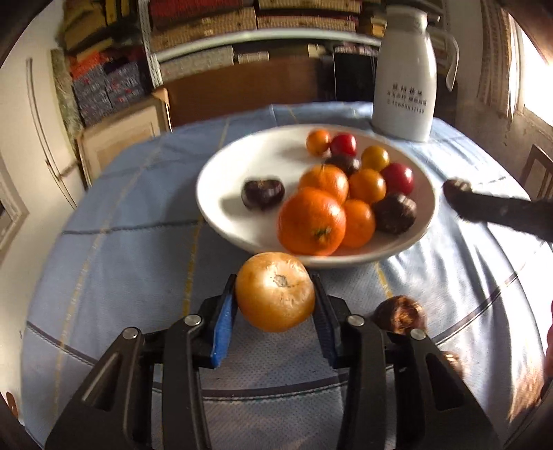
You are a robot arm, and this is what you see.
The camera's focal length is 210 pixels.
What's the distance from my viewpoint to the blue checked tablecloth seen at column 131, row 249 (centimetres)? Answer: 19.8 cm
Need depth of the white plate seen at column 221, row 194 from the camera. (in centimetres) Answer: 22.4 cm
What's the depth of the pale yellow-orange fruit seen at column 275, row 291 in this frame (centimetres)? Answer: 9.6 cm
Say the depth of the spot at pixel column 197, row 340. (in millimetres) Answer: 70 mm
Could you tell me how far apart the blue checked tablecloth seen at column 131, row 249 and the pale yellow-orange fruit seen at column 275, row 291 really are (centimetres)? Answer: 18.8 cm
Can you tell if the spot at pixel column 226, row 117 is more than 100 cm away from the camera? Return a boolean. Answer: false
